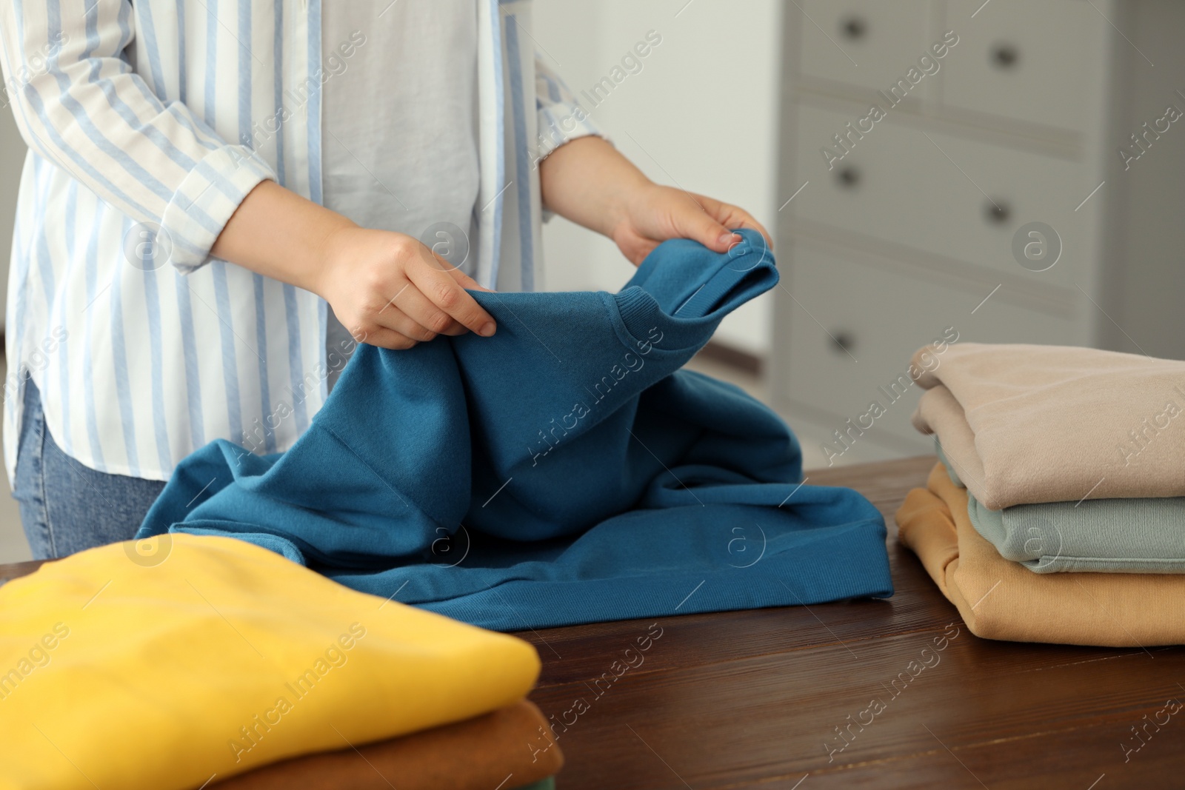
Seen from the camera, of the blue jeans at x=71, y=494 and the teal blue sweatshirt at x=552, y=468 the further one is the blue jeans.
